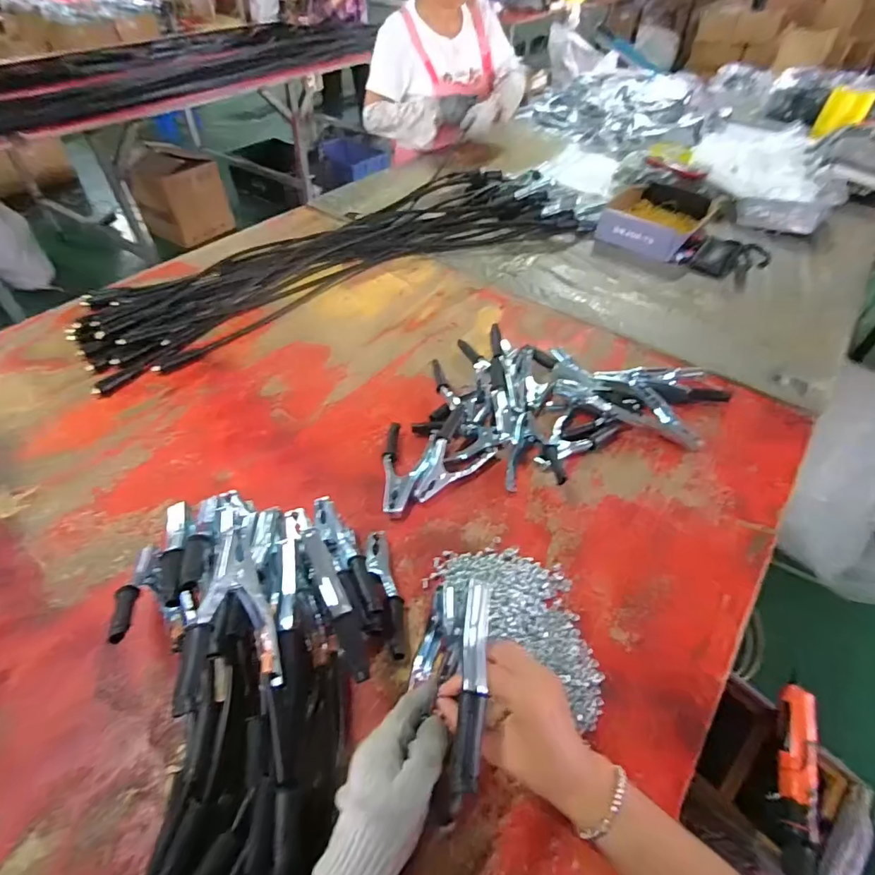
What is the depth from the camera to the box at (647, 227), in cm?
115.2
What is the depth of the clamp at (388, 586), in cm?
53.8
